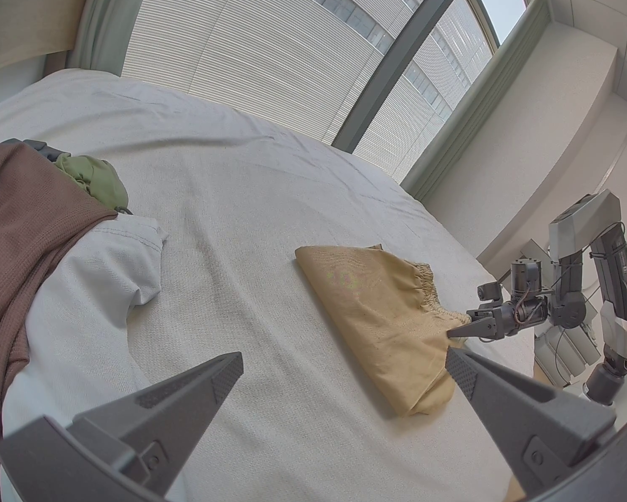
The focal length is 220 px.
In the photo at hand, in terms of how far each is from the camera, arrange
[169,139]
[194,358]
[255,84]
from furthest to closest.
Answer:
1. [255,84]
2. [169,139]
3. [194,358]

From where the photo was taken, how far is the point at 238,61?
83.7 cm

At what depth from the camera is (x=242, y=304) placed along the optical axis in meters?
0.23

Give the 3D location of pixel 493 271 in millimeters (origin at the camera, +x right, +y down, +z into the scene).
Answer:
(1948, 236, 1896)

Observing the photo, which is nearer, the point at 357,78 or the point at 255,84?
the point at 255,84

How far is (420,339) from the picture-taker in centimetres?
25.9

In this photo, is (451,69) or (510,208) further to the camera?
(510,208)

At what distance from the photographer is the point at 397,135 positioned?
1483mm

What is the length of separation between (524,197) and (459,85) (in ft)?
3.63

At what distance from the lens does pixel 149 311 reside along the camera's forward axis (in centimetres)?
17.3

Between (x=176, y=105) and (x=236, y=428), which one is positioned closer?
(x=236, y=428)

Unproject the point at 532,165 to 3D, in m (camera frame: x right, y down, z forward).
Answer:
(1.813, -0.717, 1.203)

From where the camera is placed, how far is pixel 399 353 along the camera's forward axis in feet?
0.73

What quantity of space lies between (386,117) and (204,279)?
1.60 meters

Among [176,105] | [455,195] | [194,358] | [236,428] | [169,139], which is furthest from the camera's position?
[455,195]

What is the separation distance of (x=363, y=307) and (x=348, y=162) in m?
0.98

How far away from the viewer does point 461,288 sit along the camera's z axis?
0.53 m

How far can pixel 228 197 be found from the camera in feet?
1.16

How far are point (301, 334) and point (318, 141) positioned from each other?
1142mm

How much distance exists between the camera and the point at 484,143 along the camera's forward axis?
1.48m

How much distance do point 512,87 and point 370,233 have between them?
233.0 cm

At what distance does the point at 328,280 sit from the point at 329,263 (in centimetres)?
3.0

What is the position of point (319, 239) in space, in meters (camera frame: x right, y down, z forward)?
(0.011, -0.020, 0.392)
